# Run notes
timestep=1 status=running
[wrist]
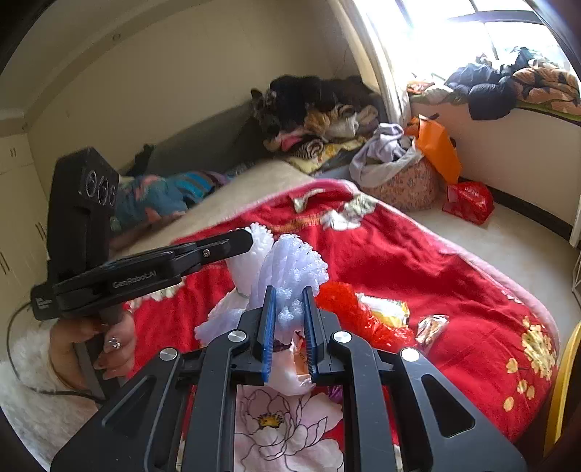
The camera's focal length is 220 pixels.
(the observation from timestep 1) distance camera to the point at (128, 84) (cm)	155
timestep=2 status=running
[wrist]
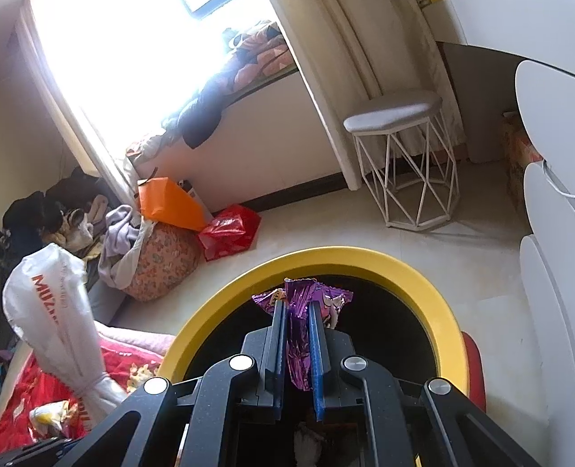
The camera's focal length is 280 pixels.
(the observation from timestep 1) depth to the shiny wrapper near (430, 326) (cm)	19
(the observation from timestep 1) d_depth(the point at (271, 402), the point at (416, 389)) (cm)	15
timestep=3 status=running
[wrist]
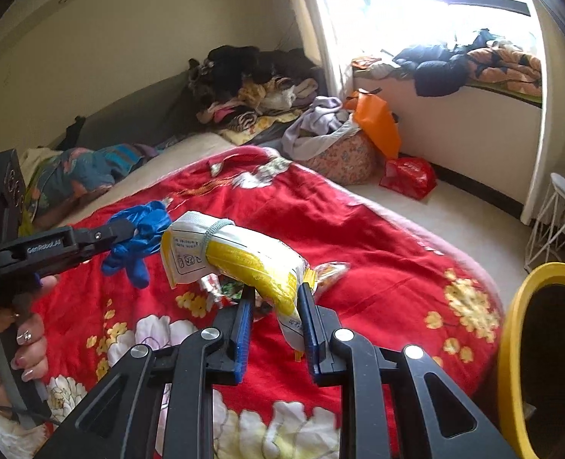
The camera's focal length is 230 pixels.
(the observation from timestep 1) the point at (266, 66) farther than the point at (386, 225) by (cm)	144
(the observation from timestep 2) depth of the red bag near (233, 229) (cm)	142
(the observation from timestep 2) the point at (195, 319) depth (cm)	27
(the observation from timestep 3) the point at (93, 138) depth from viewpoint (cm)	149
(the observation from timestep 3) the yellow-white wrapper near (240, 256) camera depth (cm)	11
